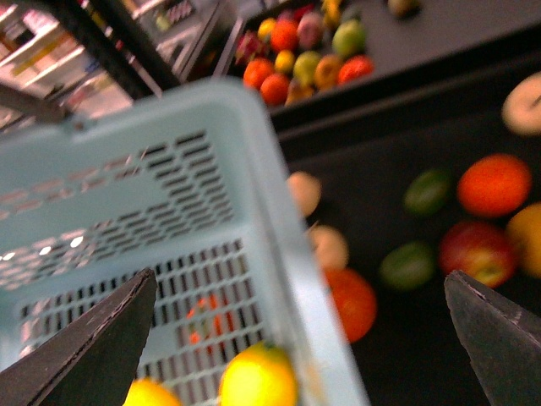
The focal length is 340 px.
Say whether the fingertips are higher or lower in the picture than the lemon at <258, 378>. Higher
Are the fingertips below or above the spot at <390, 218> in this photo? Below
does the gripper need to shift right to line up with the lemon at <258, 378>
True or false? False
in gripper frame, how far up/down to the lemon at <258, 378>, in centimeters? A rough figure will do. down: 19
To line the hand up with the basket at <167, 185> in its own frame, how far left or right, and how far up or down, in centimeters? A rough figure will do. left: 10, down: 6
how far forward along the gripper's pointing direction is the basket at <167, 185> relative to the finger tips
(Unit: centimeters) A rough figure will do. 18
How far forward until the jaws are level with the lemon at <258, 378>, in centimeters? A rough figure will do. 9
